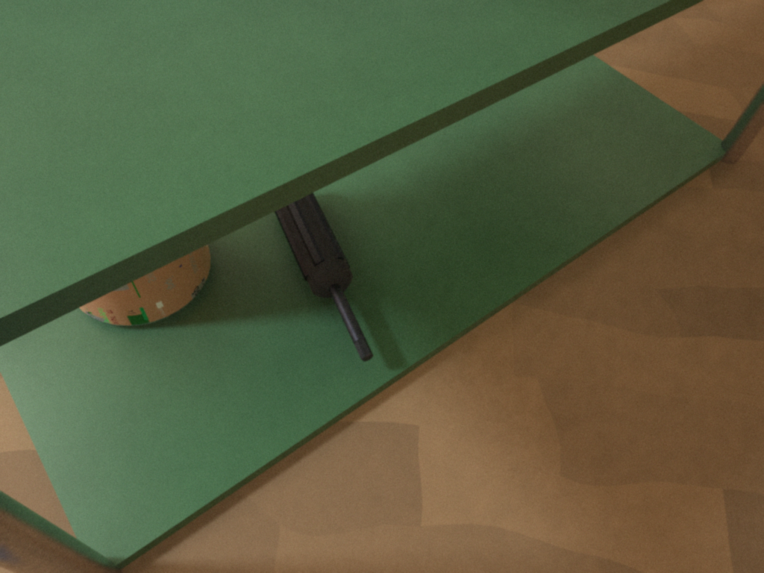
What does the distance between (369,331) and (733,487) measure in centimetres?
19.2

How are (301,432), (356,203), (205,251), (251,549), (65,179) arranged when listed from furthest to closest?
(356,203)
(205,251)
(301,432)
(251,549)
(65,179)

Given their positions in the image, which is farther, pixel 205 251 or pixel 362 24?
pixel 205 251

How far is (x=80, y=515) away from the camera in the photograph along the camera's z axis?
25.5 centimetres

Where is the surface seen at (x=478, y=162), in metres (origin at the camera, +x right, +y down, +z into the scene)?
(0.064, -0.082, 0.395)

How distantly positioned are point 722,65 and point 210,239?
0.500m

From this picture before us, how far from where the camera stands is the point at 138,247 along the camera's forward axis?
133 millimetres

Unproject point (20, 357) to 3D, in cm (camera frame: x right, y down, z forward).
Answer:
(-17.9, 3.5, 29.6)

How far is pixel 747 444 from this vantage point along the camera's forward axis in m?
0.300

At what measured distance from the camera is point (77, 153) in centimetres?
14.9

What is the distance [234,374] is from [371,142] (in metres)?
0.176

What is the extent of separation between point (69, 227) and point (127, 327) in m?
0.187

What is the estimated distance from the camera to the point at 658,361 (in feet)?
1.065

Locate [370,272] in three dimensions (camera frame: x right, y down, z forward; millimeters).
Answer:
(-7, -8, 338)

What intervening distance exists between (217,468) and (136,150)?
0.167 m

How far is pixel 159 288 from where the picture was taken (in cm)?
28.9

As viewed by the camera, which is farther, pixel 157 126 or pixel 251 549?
pixel 251 549

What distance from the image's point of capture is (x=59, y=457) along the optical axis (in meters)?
0.269

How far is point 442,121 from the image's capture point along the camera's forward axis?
17.1 centimetres

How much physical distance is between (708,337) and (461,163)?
0.181 m

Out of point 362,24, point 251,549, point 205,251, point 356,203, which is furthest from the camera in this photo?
point 356,203

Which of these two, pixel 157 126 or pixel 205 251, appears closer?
pixel 157 126

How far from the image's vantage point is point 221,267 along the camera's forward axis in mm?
334
